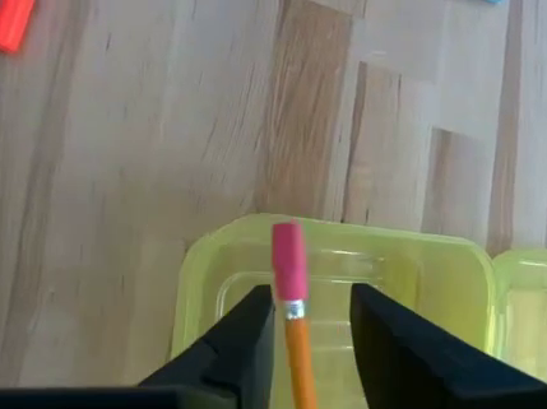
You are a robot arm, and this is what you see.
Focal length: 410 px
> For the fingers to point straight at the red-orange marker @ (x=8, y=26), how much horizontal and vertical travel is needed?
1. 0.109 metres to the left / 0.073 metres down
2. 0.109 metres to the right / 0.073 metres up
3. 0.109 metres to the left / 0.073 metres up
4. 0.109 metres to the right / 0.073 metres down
3
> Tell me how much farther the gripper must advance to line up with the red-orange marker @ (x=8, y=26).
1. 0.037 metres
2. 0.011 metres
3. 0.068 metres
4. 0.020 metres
3
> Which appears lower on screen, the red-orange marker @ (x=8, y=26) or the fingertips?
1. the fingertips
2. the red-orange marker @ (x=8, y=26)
1
